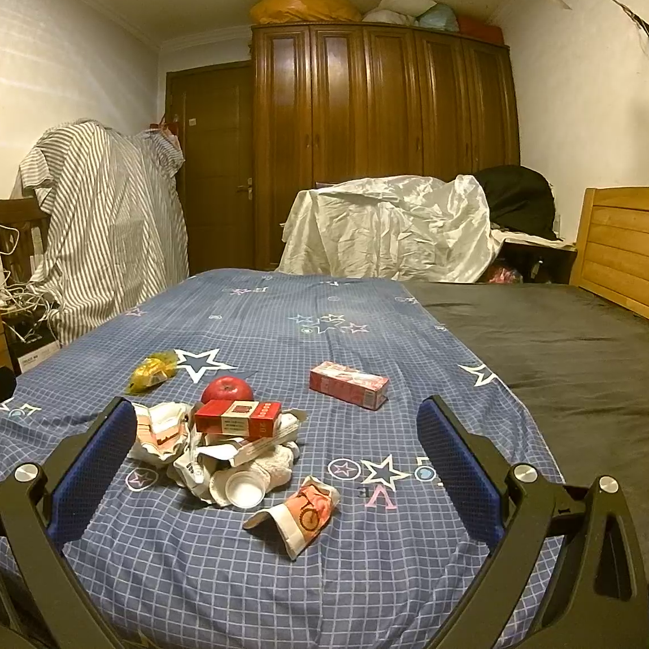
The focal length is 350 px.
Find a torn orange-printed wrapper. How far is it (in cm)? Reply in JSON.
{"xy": [301, 513], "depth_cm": 25.5}
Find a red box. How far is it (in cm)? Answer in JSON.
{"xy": [236, 417], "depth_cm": 34.5}
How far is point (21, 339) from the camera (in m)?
1.013
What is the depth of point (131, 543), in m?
0.237
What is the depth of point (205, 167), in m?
2.638
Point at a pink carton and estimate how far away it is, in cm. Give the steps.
Pixel: (349, 385)
Edges: (309, 374), (386, 396)
Size in the image = sqrt((386 - 309)^2 + (396 - 374)^2) = 80 px
Physical size: about 13.0 cm
Distance from the camera = focal length * physical size / size in the image = 350 * 13.0 / 80 = 56.9 cm
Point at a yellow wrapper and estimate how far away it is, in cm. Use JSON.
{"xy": [151, 370], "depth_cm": 53.6}
